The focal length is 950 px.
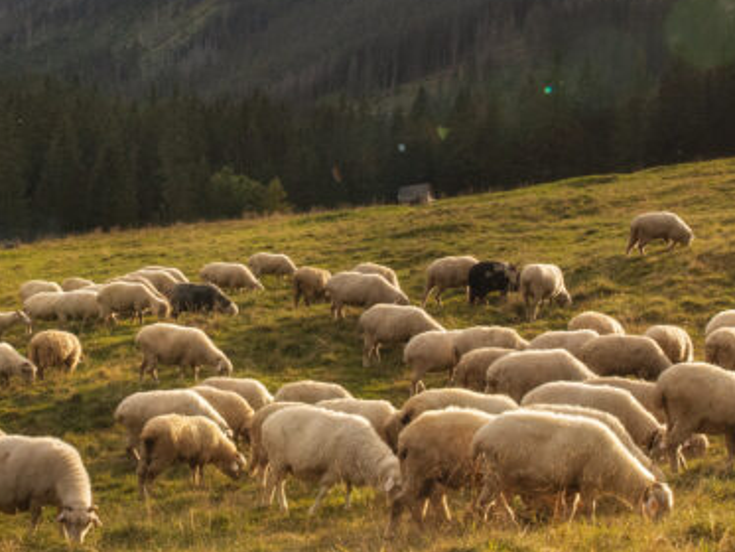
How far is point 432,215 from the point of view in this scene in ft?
157

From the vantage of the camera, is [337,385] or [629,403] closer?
[629,403]

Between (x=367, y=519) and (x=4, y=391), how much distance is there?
12.4m

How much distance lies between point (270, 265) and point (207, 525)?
22.3m

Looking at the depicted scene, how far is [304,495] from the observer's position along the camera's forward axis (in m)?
17.4

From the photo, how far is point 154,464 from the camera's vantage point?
56.1 ft

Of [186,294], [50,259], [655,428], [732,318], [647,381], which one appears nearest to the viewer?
[655,428]

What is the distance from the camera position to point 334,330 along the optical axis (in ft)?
96.6

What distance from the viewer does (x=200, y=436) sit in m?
17.6

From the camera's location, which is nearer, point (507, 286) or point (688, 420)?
point (688, 420)

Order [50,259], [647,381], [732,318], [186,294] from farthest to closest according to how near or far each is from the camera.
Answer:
[50,259], [186,294], [732,318], [647,381]

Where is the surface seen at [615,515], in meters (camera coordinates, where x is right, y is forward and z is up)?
(3.00, 13.85, -3.03)

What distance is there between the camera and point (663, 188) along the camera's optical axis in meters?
50.8

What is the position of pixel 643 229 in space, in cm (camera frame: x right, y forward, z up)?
(939, 3740, 183)

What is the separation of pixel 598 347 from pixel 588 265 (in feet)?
45.3

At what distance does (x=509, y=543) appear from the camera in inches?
452

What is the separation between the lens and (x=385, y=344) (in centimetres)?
2742

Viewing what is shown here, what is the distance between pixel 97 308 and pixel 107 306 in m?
0.36

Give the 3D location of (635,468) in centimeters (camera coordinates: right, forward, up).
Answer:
(329, 1399, -244)

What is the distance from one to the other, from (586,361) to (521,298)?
964 cm

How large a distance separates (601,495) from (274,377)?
12169 mm

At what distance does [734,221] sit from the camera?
134 ft

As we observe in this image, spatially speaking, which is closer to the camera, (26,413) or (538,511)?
(538,511)
